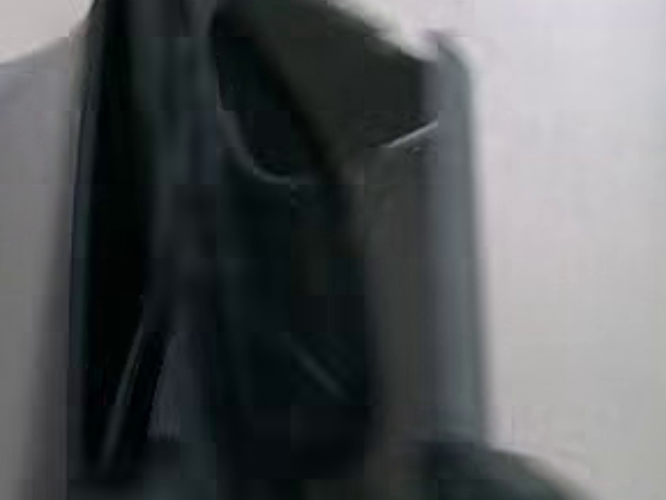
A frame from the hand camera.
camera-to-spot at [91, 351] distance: 4 inches
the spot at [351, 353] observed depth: 4 inches
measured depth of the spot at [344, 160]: 5 inches
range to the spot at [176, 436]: 4 inches
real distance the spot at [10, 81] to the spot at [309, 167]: 2 inches
